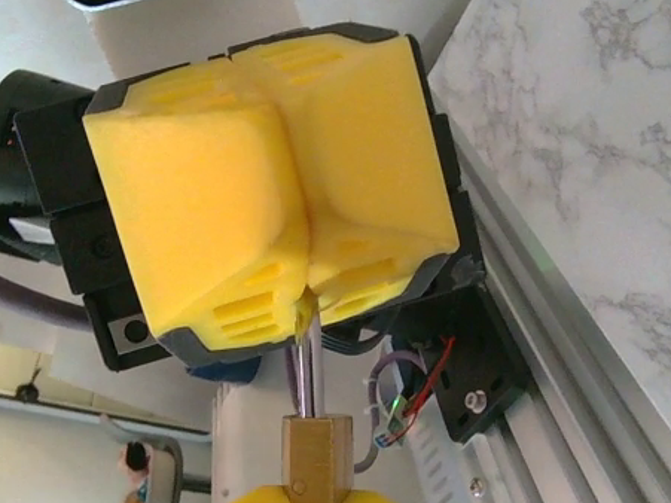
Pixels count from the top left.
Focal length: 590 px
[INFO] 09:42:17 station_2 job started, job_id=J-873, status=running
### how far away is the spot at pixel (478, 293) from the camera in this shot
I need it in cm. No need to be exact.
Estimated at 38 centimetres.

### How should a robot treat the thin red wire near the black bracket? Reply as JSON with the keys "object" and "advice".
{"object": "thin red wire", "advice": "Keep clear of it and avoid snagging or pulling it, as it could come loose."}

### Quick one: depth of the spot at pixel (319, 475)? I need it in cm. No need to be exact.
8 centimetres from the camera.

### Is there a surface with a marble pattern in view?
Yes, there is a white surface with grey marble veining on the right.

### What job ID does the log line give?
The job ID in the log line is J-873.

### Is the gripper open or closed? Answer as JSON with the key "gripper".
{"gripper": "closed"}

